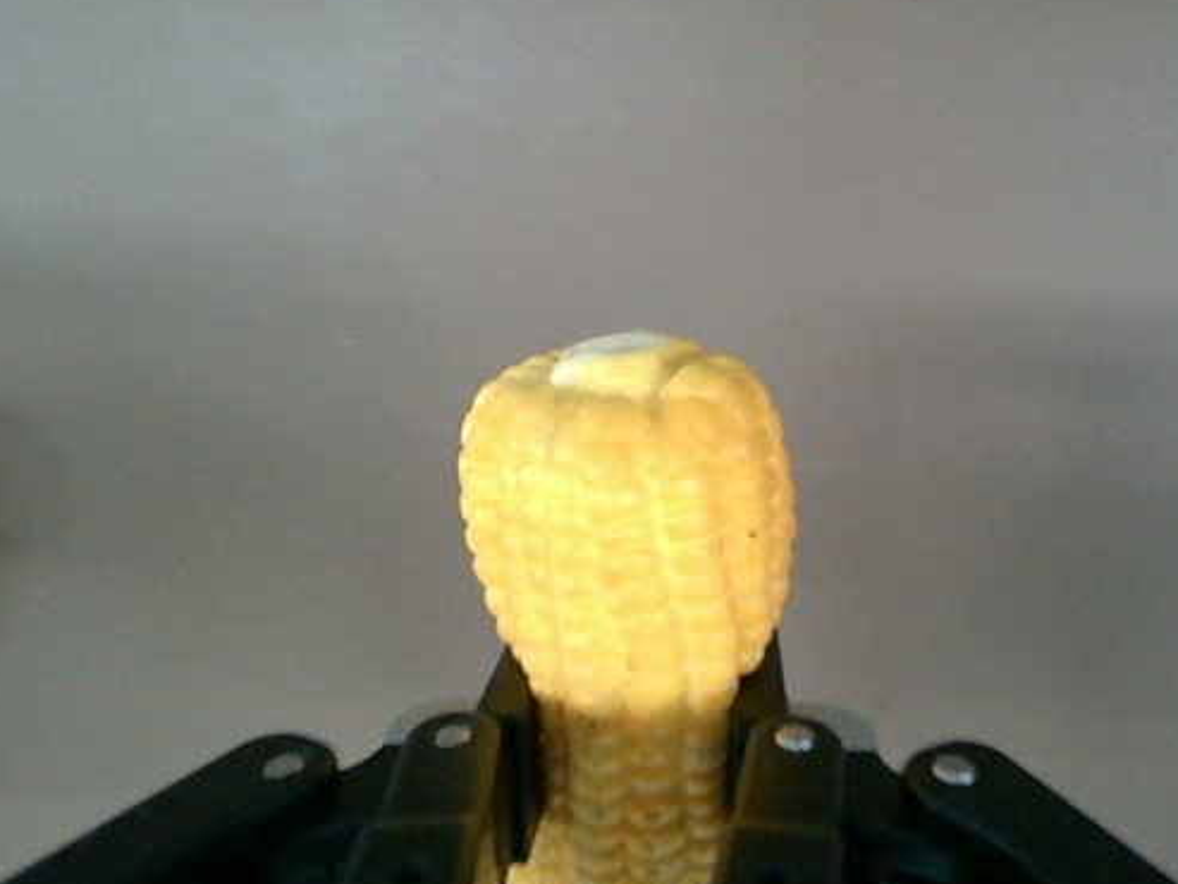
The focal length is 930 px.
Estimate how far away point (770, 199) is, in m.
0.36
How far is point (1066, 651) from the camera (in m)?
0.39
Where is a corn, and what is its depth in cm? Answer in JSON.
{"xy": [624, 476], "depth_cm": 11.9}
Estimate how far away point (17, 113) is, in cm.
37.6
